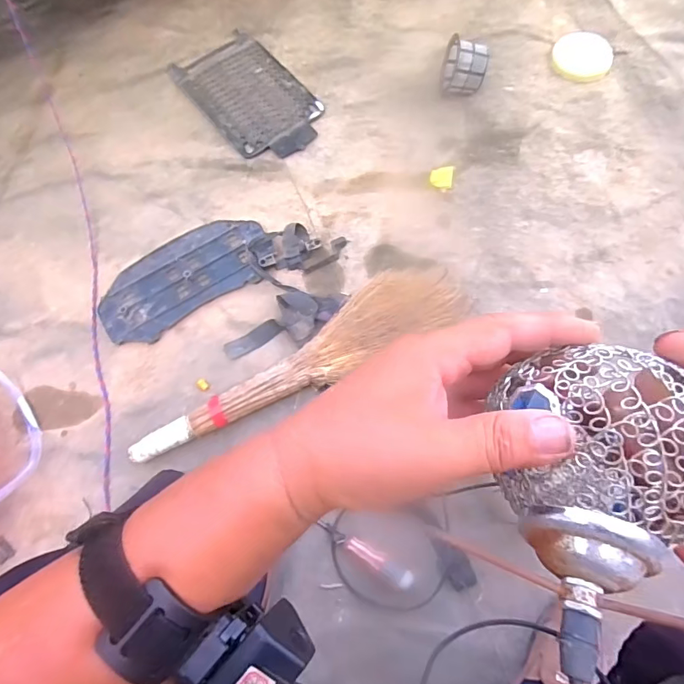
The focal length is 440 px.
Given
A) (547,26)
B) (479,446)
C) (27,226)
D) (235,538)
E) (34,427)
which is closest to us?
(479,446)

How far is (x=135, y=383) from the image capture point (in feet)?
2.620

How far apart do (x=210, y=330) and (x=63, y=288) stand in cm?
31.4

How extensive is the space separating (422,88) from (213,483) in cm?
102.3

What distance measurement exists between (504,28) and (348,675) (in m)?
1.355

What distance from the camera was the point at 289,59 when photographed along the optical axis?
1018 millimetres

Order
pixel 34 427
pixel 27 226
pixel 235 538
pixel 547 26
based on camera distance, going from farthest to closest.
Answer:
pixel 547 26 > pixel 27 226 > pixel 34 427 > pixel 235 538

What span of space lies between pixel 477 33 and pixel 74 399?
1.193 meters

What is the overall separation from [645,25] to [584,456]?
1362 millimetres

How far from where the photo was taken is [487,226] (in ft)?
2.893

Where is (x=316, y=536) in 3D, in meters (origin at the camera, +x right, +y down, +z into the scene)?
(-0.040, 0.311, 0.699)

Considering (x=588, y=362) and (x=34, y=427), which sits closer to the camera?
(x=588, y=362)

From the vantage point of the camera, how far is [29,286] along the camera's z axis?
86.3cm

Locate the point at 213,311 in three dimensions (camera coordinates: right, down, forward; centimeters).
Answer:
(-24.6, -5.7, 83.9)

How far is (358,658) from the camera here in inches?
24.92

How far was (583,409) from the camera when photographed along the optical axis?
6.98 inches

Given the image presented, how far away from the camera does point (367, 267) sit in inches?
33.60

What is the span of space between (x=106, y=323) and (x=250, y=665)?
770 millimetres

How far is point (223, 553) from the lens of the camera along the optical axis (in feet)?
0.641

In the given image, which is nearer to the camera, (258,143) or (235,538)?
(235,538)

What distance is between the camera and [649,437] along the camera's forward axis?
0.166m

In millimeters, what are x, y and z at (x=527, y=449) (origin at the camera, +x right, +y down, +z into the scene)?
(74, 43, 174)

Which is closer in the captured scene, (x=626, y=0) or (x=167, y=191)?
(x=167, y=191)
